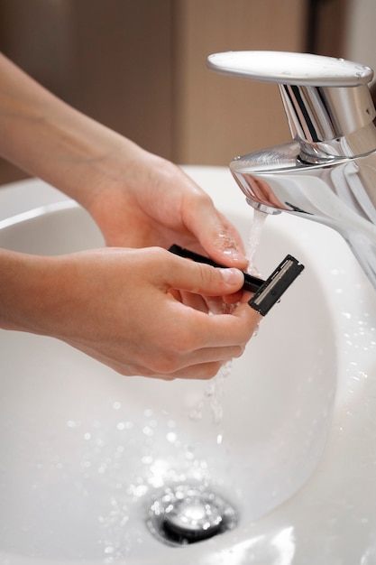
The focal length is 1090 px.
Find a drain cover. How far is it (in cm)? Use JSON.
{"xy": [188, 515], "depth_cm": 80.2}
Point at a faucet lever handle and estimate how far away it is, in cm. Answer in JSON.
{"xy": [290, 68], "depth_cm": 59.9}
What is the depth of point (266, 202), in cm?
64.6
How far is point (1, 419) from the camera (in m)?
0.849
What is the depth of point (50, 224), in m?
0.952
